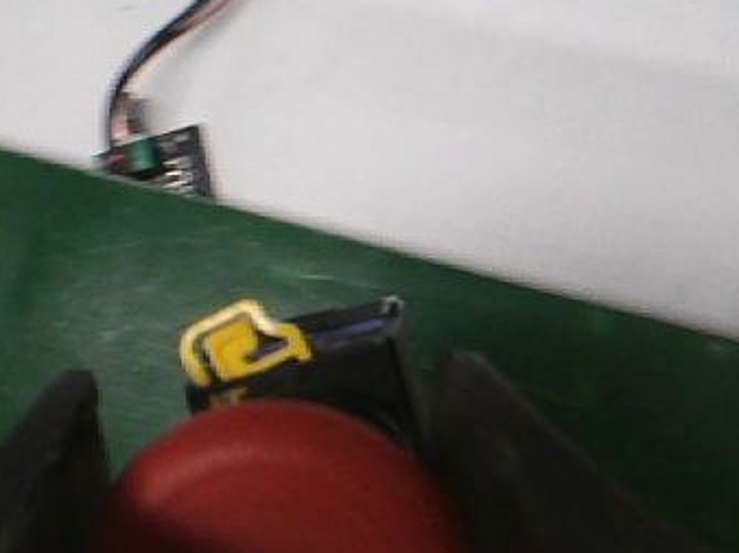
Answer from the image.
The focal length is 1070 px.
**Question:** Farther one, the point at <357, 412> or the point at <38, 132>?
**Answer:** The point at <38, 132> is more distant.

**Question:** Depth to the point at <250, 130>, please. Answer in millimetres.
**Answer:** Its depth is about 313 millimetres.

**Question:** how much deeper in the frame is the point at <84, 38> than the point at <447, 298>
Answer in millimetres.
**Answer:** My estimate is 81 millimetres.

**Question:** Which is nearer to the camera, would you say: the point at <523, 412> or the point at <337, 285>?
**Answer:** Closer: the point at <523, 412>

